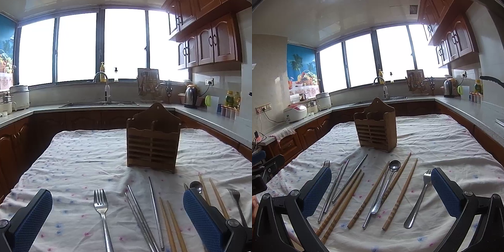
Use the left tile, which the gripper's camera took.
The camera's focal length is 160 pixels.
Seen from the camera, the flowered tablecloth at (x=77, y=163) lies at a depth of 47.8 centimeters.
In this photo, of the steel fork at (x=106, y=230) and the kettle at (x=191, y=95), the more distant one is the kettle.
The slatted wooden utensil holder at (x=153, y=140) measures 14.5 centimeters across.
The kettle at (x=191, y=95) lies at a distance from the steel fork at (x=106, y=230) of about 158.6 centimeters.
The camera sees the slatted wooden utensil holder at (x=153, y=140) at a depth of 41.9 centimeters.
